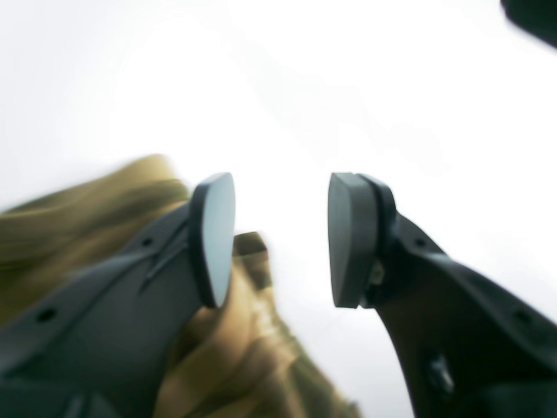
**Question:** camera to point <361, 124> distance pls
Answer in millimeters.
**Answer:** 271 millimeters from the camera.

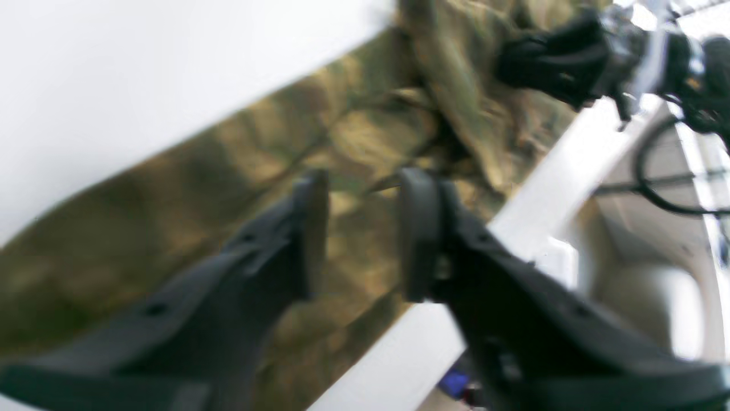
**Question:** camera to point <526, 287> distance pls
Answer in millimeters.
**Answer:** 65 millimeters from the camera.

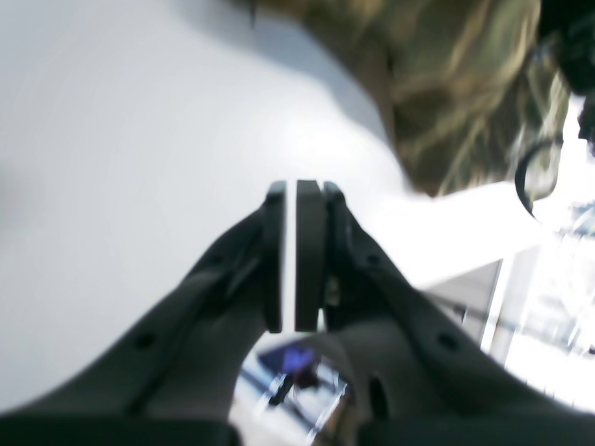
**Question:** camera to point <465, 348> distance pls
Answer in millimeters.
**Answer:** 61 millimeters from the camera.

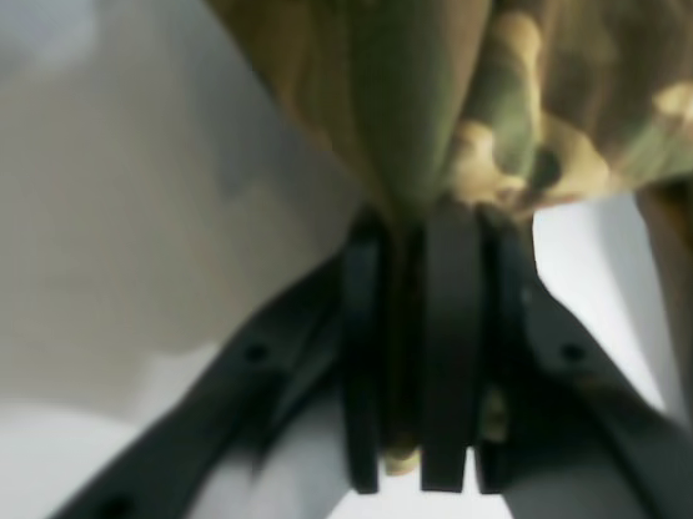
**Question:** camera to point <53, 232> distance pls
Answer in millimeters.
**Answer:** 115 millimeters from the camera.

